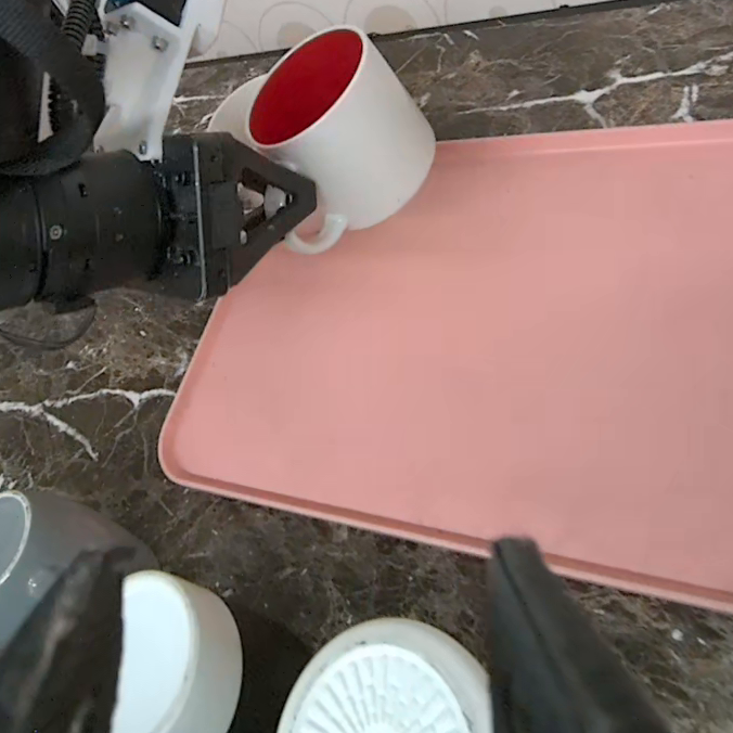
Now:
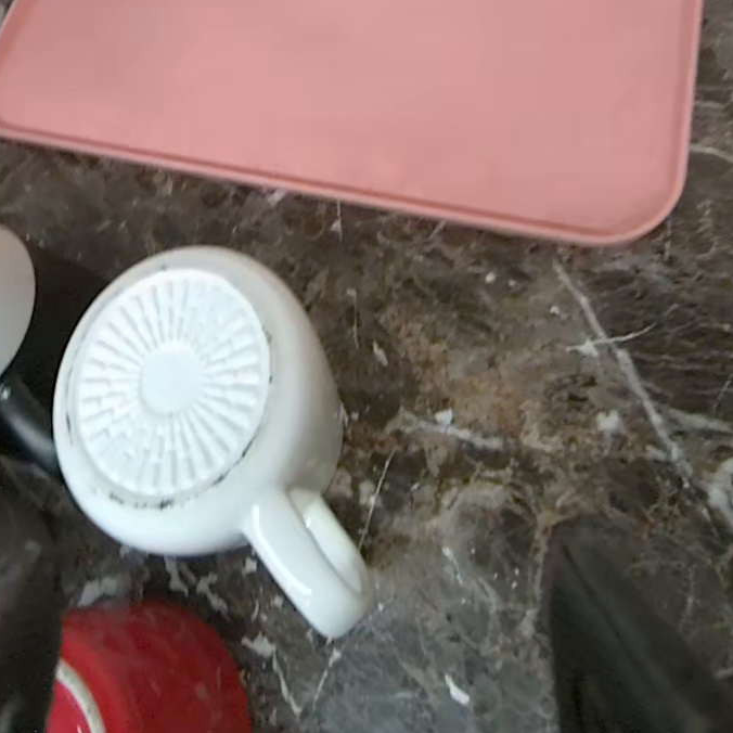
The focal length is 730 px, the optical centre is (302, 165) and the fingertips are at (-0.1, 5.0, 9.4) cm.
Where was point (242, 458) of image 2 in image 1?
out of view
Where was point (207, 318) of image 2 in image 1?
[408, 699]
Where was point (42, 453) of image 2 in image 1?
out of view
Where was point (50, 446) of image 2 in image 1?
out of view
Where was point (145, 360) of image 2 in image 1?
out of view
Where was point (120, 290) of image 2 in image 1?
[324, 665]
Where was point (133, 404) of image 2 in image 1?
out of view
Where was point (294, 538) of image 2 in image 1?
out of view
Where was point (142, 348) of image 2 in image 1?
[350, 731]
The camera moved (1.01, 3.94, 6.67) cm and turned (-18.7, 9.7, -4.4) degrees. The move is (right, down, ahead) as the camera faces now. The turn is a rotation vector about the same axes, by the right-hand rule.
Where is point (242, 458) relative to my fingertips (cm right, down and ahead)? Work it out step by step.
Match in image 1: out of view, so can't triangulate
Depth ≈ 21.9 cm
Right of the camera ≈ -1.8 cm
Down from the camera ≈ 8.2 cm
From the fingertips = (right, down, depth) - fingertips = (-1.8, 8.2, 21.9) - (-0.1, 5.0, 9.4) = (-1.7, 3.2, 12.5) cm
Is that point where the fingertips would close? no
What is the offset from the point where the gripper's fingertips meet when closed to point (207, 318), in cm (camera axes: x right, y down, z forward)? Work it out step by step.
Match in image 1: (408, 699)
Lens distortion: small, but non-square pixels can throw off triangulation
Depth ≈ 24.2 cm
Right of the camera ≈ -3.1 cm
Down from the camera ≈ 4.7 cm
From the fingertips = (right, down, depth) - fingertips = (-3.1, 4.7, 24.2) - (-0.1, 5.0, 9.4) = (-3.0, -0.3, 14.8) cm
Is that point where the fingertips would close? no
